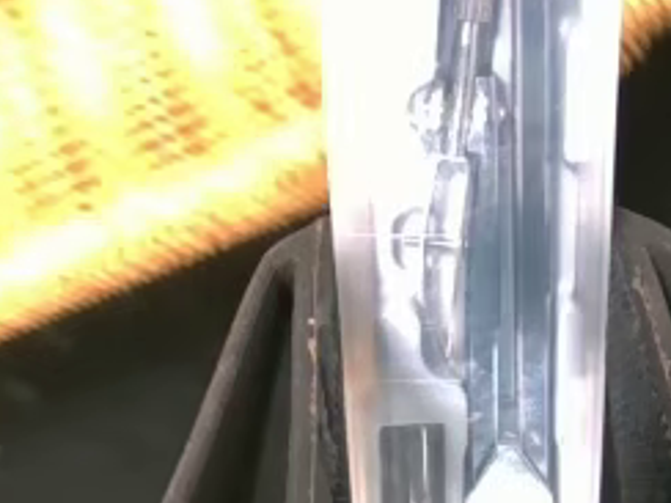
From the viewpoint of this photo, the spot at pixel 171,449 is 23.2 cm away.
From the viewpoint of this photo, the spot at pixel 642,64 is 23.0 cm away.
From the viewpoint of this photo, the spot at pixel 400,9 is 10.7 cm away.
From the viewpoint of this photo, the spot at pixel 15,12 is 23.1 cm away.
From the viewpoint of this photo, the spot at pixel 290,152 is 16.8 cm away.
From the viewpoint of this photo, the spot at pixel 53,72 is 23.0 cm away.
